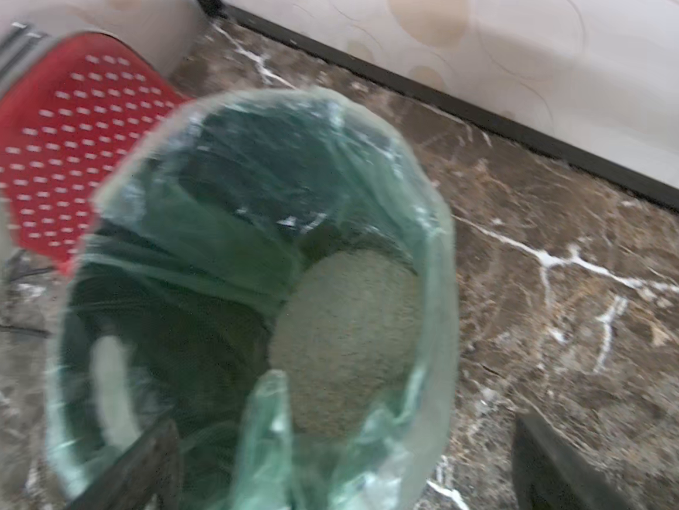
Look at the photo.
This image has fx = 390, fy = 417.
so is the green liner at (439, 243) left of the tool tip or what Nope.
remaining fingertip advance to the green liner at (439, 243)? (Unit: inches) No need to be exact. 3 inches.
